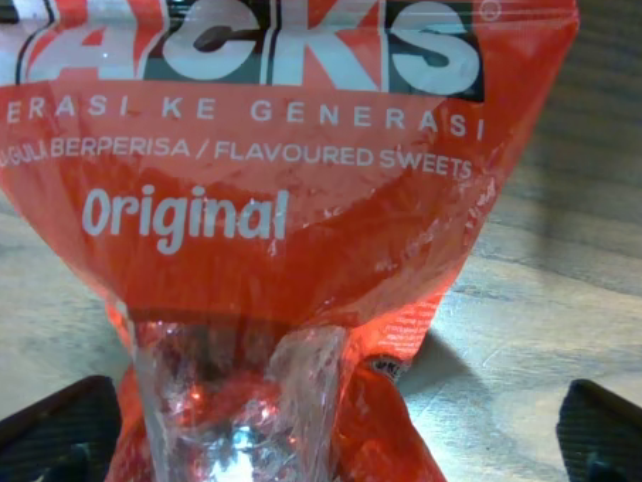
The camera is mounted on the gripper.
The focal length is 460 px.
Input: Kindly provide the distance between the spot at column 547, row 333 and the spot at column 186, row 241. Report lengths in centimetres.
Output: 10.2 centimetres
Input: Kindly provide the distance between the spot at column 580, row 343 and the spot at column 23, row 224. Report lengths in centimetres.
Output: 14.6 centimetres
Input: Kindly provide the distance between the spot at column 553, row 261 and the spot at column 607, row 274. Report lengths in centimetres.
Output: 1.5 centimetres
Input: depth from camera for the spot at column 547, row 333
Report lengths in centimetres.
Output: 12.3 centimetres
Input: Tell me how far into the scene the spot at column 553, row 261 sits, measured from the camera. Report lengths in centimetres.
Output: 11.3 centimetres
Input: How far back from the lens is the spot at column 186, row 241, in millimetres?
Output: 65 millimetres
